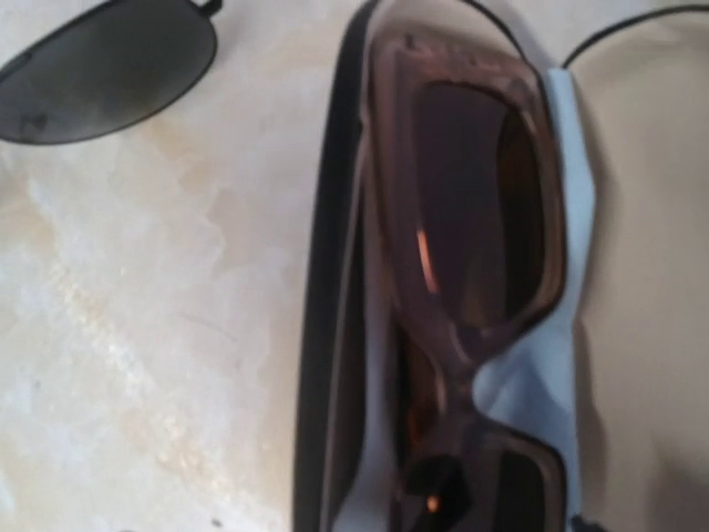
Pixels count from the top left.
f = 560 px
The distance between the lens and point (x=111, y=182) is 16 centimetres.
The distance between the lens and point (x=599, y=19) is 15 centimetres.
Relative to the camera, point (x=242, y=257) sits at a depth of 16 centimetres.
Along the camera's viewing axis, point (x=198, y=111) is 16 centimetres out.
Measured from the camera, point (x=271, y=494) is 15 centimetres away.
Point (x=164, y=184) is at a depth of 16 centimetres.
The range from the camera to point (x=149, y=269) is 16 centimetres.
